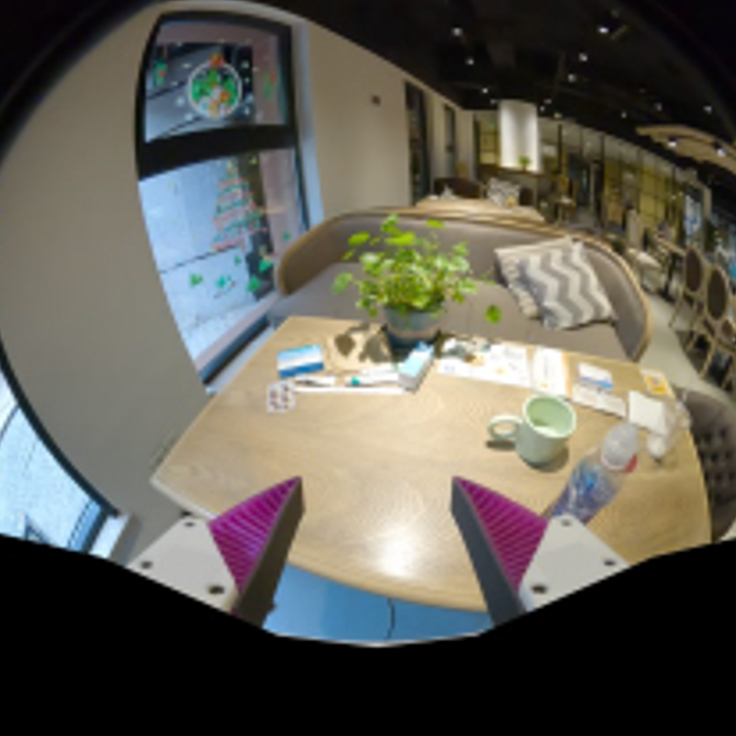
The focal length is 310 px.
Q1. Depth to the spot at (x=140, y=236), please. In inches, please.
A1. The spot at (x=140, y=236) has a depth from the camera of 27.7 in.

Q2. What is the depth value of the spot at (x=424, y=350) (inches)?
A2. The distance from the camera to the spot at (x=424, y=350) is 26.6 in.

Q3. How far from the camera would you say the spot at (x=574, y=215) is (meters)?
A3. The spot at (x=574, y=215) lies at roughly 3.968 m from the camera.

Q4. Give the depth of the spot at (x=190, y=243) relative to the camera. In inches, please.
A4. The spot at (x=190, y=243) sits 43.8 in from the camera.

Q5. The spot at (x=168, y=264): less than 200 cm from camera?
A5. yes

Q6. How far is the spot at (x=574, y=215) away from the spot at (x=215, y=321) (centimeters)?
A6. distance from the spot at (x=574, y=215) to the spot at (x=215, y=321) is roughly 556.0 cm

